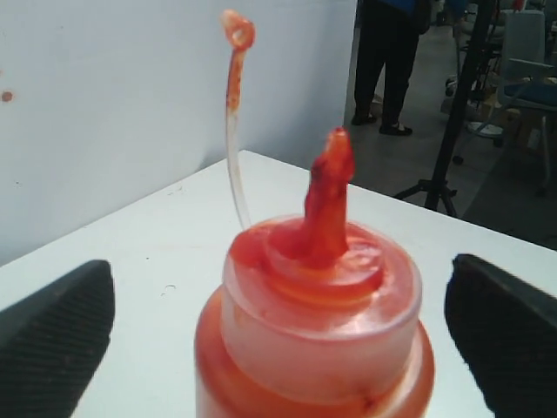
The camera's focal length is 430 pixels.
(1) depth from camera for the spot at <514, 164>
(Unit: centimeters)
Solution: 265.5
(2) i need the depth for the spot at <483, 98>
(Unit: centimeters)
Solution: 328.2
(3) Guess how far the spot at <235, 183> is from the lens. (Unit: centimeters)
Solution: 51.8
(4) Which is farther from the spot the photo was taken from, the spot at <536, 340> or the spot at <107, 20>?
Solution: spot at <107, 20>
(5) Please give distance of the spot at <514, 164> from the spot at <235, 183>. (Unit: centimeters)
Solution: 262.1
